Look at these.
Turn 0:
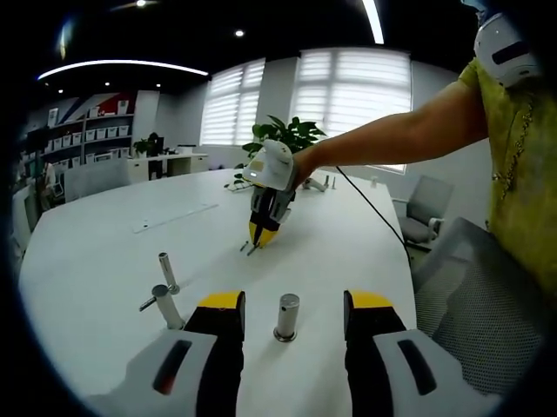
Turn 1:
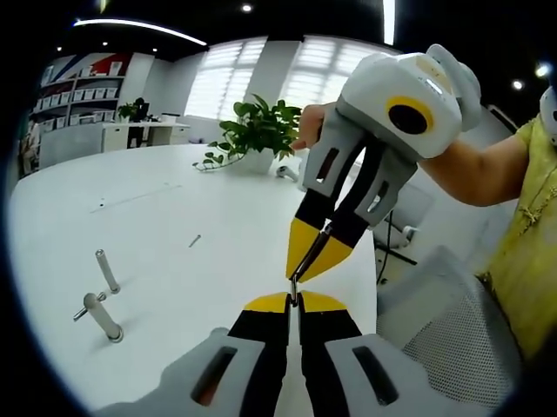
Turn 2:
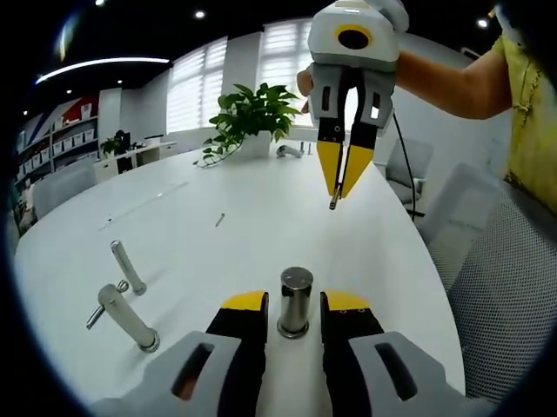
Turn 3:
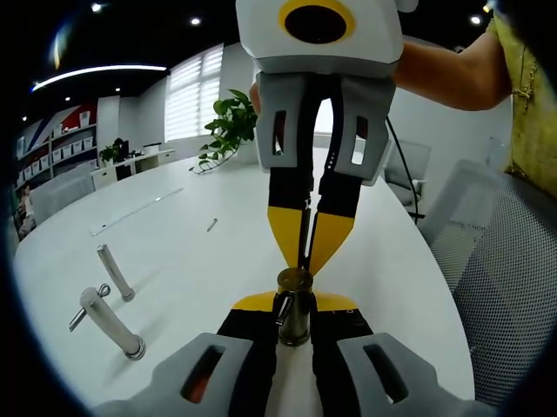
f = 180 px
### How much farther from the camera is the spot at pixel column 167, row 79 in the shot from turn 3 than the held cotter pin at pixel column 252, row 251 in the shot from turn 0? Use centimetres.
221.8 centimeters

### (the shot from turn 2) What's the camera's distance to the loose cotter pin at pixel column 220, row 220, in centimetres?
Around 28.7 centimeters

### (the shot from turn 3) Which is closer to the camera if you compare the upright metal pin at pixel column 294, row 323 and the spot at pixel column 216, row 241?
The upright metal pin at pixel column 294, row 323

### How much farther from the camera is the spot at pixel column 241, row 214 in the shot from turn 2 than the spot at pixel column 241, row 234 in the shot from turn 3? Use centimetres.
5.3 centimeters

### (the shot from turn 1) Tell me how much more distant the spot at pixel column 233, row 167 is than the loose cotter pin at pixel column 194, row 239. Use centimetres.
Around 51.0 centimeters

